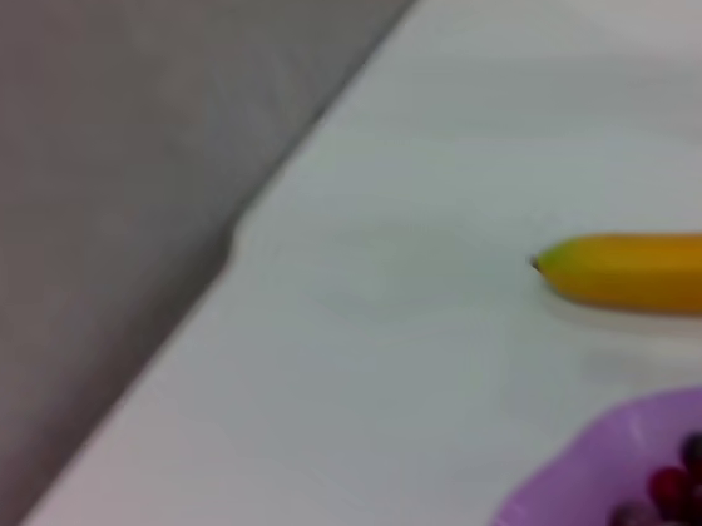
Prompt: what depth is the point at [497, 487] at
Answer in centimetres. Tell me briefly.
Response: The point at [497, 487] sits 39.8 cm from the camera.

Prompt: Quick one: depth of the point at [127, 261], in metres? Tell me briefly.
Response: From the lens, the point at [127, 261] is about 0.571 m away.

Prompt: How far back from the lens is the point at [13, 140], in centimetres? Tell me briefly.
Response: The z-distance from the camera to the point at [13, 140] is 48.8 cm.

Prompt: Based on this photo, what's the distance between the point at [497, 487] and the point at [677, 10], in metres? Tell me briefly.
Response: The 3D distance between the point at [497, 487] and the point at [677, 10] comes to 0.462 m.

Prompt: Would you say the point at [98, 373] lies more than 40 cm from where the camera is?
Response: Yep

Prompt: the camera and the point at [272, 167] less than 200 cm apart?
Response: Yep

